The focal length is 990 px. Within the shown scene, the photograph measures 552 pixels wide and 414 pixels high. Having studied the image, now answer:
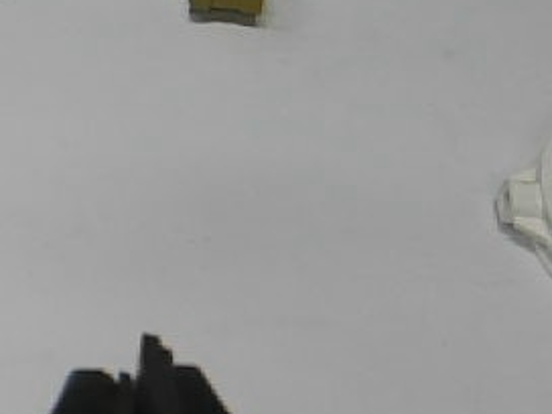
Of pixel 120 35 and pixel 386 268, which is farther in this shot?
pixel 120 35

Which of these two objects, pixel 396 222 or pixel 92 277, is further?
pixel 396 222

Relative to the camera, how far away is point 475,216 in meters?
0.43

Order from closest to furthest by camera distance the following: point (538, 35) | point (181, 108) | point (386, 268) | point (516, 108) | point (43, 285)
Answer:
point (43, 285)
point (386, 268)
point (181, 108)
point (516, 108)
point (538, 35)

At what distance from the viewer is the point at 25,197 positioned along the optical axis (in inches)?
15.27

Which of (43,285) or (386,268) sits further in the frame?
(386,268)

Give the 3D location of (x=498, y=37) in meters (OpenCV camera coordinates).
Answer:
(0.104, -0.081, 0.497)

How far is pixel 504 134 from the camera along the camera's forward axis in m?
0.46

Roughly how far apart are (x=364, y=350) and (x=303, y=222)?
2.36 inches

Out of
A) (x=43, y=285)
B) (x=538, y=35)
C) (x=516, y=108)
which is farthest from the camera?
(x=538, y=35)

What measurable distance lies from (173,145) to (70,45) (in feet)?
0.24

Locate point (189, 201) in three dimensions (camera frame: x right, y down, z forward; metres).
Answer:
(-0.035, -0.002, 0.403)

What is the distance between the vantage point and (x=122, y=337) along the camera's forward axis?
1.182 feet

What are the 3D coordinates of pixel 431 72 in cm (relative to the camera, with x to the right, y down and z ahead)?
(7.0, -6.2, 47.4)

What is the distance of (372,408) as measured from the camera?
1.191 ft

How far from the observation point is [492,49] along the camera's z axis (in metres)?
0.49

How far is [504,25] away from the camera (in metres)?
0.50

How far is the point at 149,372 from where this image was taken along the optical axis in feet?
0.41

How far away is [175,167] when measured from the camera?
16.23 inches

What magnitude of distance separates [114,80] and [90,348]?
135 mm

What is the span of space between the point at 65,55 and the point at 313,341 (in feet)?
0.56

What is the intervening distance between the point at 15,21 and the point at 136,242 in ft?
0.44
